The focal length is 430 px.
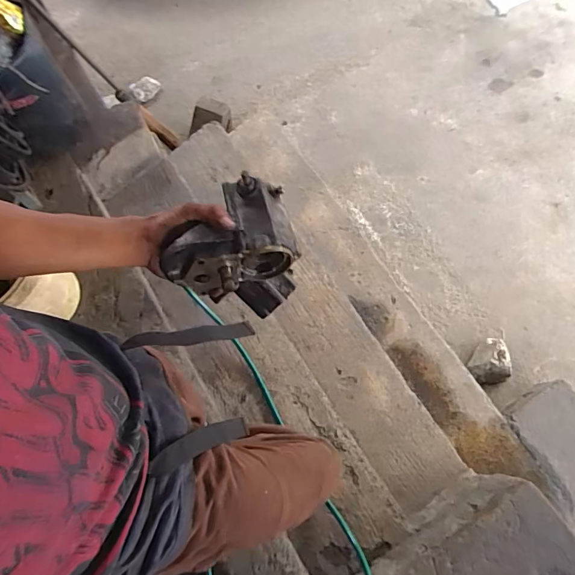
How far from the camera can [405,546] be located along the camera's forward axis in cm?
142.8

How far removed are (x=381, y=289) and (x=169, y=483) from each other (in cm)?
190.9

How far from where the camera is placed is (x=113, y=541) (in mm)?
411

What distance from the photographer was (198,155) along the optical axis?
2376mm

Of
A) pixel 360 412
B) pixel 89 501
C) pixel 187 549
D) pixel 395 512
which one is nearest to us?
pixel 89 501

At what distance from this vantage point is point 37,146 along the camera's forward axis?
5.107 ft

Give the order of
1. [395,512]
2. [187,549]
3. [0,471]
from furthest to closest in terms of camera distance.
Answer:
[395,512], [187,549], [0,471]

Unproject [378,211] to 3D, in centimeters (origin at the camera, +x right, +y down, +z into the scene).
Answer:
(58.1, -48.2, 271.3)

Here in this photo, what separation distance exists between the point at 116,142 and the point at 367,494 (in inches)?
65.87

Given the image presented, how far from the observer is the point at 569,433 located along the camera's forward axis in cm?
203.9

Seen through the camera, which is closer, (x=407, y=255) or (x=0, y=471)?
(x=0, y=471)

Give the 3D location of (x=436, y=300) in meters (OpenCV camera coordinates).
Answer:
(0.871, 0.076, 2.489)

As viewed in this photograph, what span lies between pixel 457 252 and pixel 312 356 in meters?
1.232

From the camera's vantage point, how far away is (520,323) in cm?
244.1

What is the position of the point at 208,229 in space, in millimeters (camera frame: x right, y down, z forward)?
(-93, -67, 498)

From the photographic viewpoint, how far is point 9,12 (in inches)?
53.72

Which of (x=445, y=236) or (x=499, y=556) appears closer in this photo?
(x=499, y=556)

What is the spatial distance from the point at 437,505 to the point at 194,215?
1593 mm

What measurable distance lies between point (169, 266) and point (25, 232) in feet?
0.489

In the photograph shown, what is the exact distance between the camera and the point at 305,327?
6.495 ft

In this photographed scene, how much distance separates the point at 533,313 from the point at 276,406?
1.730 metres

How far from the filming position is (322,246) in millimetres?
2411
